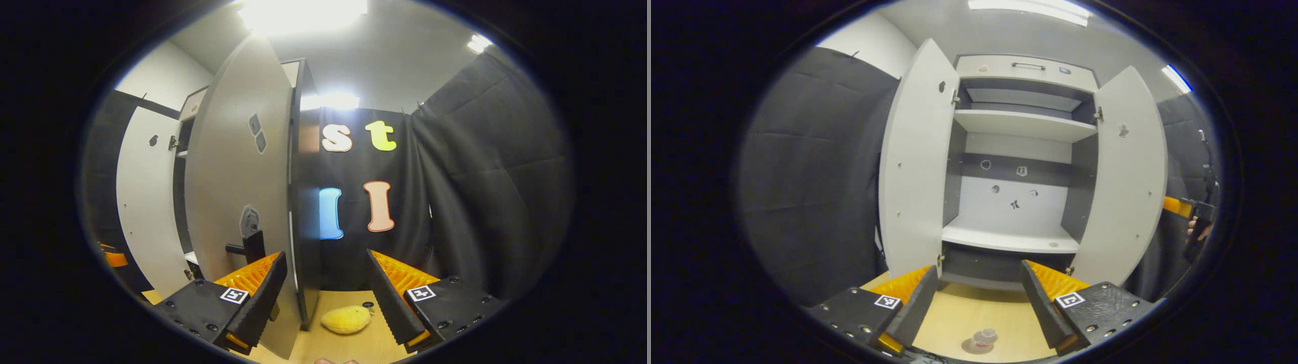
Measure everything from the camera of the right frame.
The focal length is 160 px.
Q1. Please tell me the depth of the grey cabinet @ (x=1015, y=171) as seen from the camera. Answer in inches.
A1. 27.6in

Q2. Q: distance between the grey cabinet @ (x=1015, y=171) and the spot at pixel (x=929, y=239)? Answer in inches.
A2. 19.2in

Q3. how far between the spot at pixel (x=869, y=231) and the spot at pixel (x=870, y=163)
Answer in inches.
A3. 20.0in

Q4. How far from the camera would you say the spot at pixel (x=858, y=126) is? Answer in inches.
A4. 29.7in

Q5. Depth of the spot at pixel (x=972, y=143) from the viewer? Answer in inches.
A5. 28.2in

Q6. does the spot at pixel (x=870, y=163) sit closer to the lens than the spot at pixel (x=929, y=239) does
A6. no

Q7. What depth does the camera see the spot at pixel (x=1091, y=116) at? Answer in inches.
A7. 16.6in

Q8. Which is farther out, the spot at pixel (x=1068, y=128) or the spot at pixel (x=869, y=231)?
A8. the spot at pixel (x=869, y=231)

